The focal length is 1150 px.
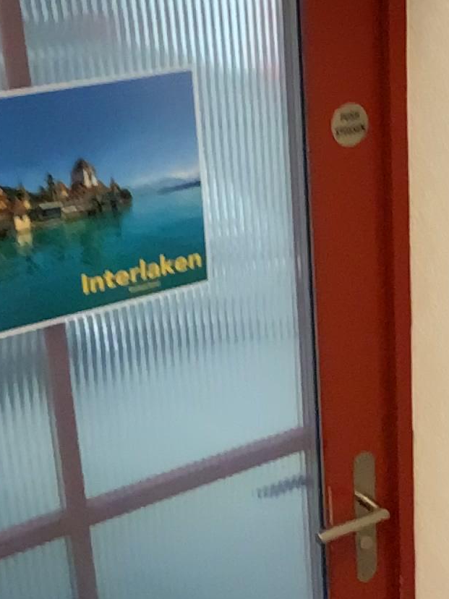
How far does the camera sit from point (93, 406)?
2.87m

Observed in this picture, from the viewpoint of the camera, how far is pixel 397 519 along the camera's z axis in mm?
1840

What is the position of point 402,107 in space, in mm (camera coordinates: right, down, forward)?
(248, -268, 1590)

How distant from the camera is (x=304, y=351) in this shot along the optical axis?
166 cm

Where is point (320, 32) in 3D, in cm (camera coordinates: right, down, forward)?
(13, -35, 150)

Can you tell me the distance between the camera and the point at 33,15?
2275 millimetres

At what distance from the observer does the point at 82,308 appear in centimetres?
150

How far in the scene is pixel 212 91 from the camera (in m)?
1.88

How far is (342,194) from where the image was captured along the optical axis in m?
1.59

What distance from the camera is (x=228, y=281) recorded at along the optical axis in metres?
1.81

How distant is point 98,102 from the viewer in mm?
1416

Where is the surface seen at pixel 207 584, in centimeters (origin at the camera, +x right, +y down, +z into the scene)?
(-2, 42, 175)
